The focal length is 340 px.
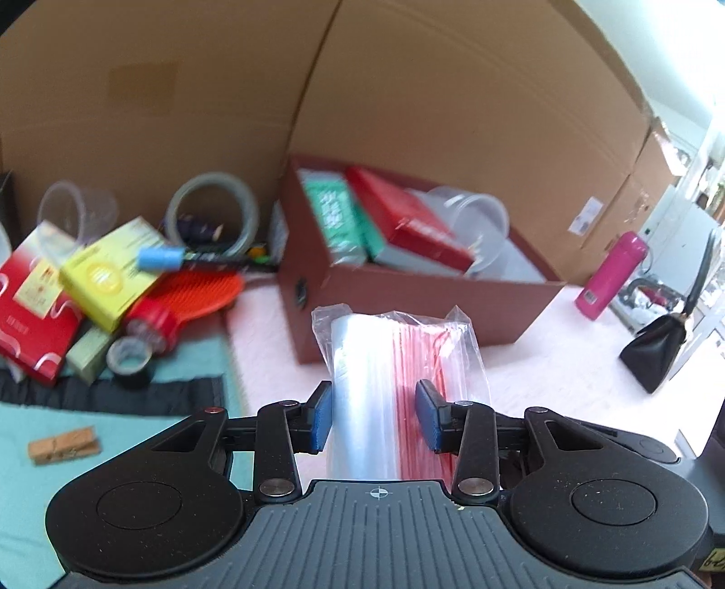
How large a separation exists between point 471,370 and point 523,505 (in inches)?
4.63

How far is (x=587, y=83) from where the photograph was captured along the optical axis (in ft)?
1.172

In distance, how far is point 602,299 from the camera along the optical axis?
1.860 feet

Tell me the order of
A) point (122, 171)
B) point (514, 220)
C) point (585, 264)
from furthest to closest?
point (585, 264) > point (514, 220) > point (122, 171)

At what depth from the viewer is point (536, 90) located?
13.78 inches

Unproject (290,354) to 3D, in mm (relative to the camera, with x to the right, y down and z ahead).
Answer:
(-72, 38, 280)

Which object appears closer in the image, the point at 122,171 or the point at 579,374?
the point at 122,171

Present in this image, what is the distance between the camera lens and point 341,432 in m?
0.135

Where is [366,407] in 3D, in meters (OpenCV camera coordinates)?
(-0.004, 0.042, 0.140)

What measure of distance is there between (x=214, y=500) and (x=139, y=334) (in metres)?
0.217

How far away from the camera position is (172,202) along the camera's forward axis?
10.25 inches

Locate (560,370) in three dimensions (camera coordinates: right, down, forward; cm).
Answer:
(25.2, 8.4, 40.9)

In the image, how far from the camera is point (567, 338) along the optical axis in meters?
0.489

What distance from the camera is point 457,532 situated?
1.94 inches

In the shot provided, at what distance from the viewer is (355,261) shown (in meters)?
0.276

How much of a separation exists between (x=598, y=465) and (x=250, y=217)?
13.07 inches

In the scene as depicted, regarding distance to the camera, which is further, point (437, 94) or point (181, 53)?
point (437, 94)

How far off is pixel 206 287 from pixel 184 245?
5.5cm

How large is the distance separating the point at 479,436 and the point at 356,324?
0.311 ft

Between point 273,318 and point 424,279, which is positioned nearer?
point 424,279

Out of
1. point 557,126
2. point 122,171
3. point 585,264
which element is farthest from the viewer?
point 585,264

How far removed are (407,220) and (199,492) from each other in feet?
0.875

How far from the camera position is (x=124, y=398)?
0.631ft
